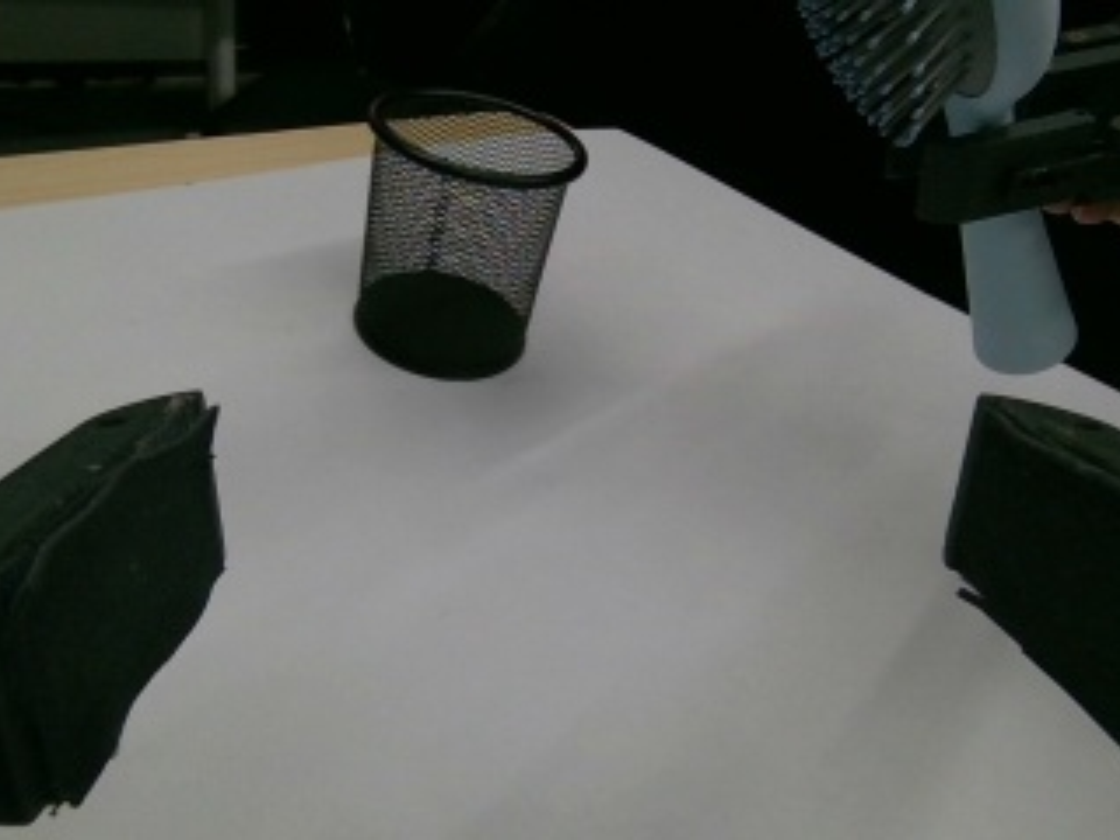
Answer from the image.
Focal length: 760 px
- Shifting my gaze from the brush at (x=929, y=61) to the cup at (x=488, y=211) in this shot, do my eyes move left or right?
- Left
- Suppose a leash fixed at the camera lets a toy go as far as the cup at (x=488, y=211) at most. Could the toy get to the brush at (x=929, y=61)?
- Yes
- Suppose a bug flipped the camera feed horizontally. Would the brush at (x=929, y=61) then show up to the left or right of the cup at (x=488, y=211)?
- Left
- If the photo is rotated 90 degrees clockwise, which ends up farther left: the handle at (x=1023, y=316) or the brush at (x=929, y=61)?
- The handle
- With two side-by-side cameras at this spot, which would have the bigger pixel offset between views: the cup at (x=488, y=211) or the brush at (x=929, y=61)?
- The brush
